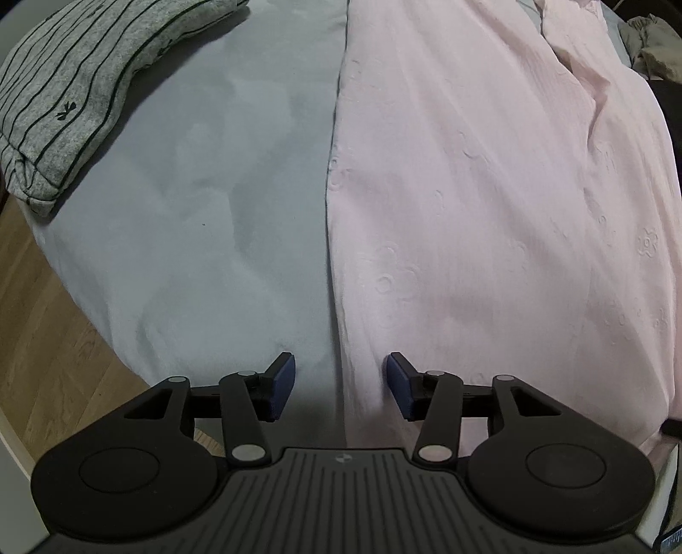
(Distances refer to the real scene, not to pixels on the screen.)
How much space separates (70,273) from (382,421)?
0.743 ft

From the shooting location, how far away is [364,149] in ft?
0.66

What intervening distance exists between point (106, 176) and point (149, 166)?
0.03 metres

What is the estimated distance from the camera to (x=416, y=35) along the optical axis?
9.47 inches

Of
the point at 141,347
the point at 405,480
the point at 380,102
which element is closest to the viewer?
the point at 405,480

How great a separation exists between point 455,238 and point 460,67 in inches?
7.52

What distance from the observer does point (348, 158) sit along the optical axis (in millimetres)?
198

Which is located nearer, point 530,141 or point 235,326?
point 235,326

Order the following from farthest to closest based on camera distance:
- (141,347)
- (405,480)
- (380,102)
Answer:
1. (380,102)
2. (141,347)
3. (405,480)

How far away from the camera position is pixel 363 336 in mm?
161

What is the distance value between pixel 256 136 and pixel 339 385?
17.2 cm

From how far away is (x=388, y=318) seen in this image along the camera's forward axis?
16.5cm

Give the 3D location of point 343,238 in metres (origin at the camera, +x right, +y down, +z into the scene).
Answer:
(0.001, -0.026, 0.179)

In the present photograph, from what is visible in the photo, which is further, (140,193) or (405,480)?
(140,193)

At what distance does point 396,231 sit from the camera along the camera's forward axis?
17.9 centimetres

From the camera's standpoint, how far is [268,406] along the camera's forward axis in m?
0.10

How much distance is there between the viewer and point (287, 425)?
0.16 metres

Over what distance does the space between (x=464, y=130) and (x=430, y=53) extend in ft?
0.34

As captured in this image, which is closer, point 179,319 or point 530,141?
point 179,319

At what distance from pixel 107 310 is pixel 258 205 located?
0.13 m

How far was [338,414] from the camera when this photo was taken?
16.3 centimetres

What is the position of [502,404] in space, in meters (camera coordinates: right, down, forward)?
(0.045, 0.034, 0.077)

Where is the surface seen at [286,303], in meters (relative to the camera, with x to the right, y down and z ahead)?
(-0.032, 0.011, 0.181)
